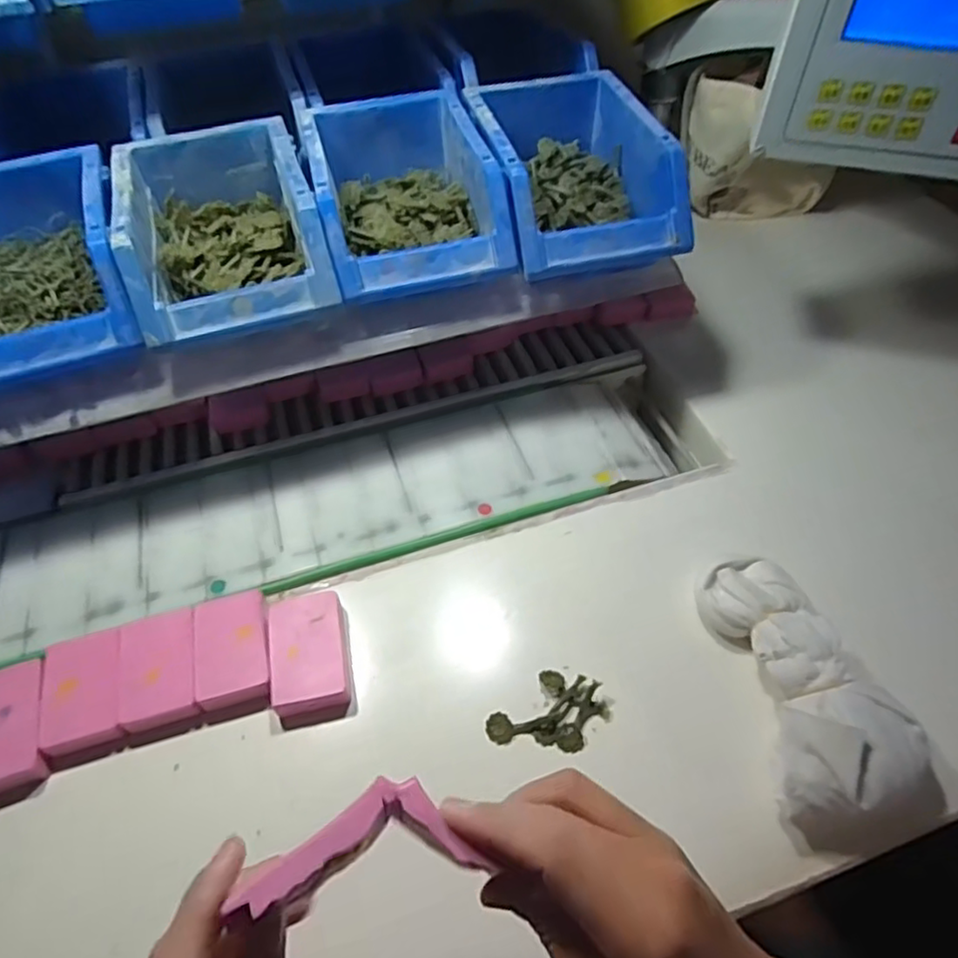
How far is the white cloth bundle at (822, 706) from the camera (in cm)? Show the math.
Opposite edges: (767, 559), (882, 848)
Actual span ≈ 18.0 cm
Span in pixels = √((882 − 767)² + (848 − 559)²) = 311 px
Focal length ≈ 650 px
Depth = focal length × actual span / span in pixels = 650 × 18.0 / 311 = 37.6 cm
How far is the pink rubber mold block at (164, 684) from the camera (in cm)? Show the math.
Opposite edges: (153, 616), (161, 737)
Actual span ≈ 7.4 cm
Span in pixels = √((161 − 153)² + (737 − 616)²) = 121 px
Depth = focal length × actual span / span in pixels = 650 × 7.4 / 121 = 39.8 cm
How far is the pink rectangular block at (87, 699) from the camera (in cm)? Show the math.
Opposite edges: (77, 638), (82, 762)
Actual span ≈ 7.5 cm
Span in pixels = √((82 − 77)² + (762 − 638)²) = 124 px
Depth = focal length × actual span / span in pixels = 650 × 7.5 / 124 = 39.3 cm
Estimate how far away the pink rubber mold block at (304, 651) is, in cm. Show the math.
Opposite edges: (302, 594), (315, 724)
Actual span ≈ 8.2 cm
Span in pixels = √((315 − 302)² + (724 − 594)²) = 131 px
Depth = focal length × actual span / span in pixels = 650 × 8.2 / 131 = 40.7 cm
